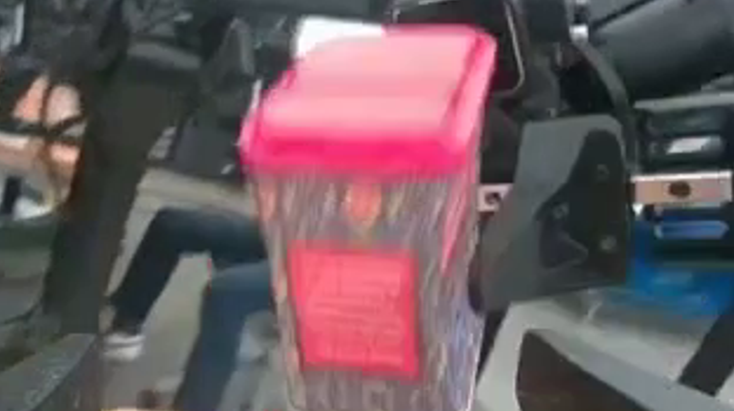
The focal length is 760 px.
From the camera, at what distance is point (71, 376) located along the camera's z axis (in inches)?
3.34

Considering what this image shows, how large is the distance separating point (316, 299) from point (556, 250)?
0.102 m

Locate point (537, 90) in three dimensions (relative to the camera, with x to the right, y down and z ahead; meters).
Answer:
(0.062, -0.043, 0.300)

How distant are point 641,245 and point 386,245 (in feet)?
0.446

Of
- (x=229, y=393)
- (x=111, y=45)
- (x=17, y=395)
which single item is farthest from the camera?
(x=229, y=393)

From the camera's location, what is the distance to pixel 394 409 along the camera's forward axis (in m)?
0.199

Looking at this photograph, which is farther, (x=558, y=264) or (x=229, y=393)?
(x=229, y=393)

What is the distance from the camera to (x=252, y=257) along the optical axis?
2.418 m

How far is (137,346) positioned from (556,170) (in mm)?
2727

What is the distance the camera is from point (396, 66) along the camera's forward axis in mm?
197

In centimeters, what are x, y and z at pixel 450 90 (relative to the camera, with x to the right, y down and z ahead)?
(1.9, -2.7, 18.4)

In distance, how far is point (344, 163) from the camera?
173 mm

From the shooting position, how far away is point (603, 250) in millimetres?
265

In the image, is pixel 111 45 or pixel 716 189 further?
pixel 111 45

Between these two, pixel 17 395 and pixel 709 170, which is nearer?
pixel 17 395

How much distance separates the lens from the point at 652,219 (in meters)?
0.280

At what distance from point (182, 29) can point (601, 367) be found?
47.1 cm

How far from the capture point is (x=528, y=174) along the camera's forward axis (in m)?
0.254

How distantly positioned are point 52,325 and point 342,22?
1.075 ft

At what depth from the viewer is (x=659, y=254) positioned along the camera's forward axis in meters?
0.282

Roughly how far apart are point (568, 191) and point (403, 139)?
0.344 ft

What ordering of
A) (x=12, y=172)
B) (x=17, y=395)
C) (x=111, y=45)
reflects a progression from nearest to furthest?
(x=17, y=395) → (x=111, y=45) → (x=12, y=172)

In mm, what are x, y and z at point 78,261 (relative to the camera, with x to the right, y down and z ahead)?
(-217, 42, 549)
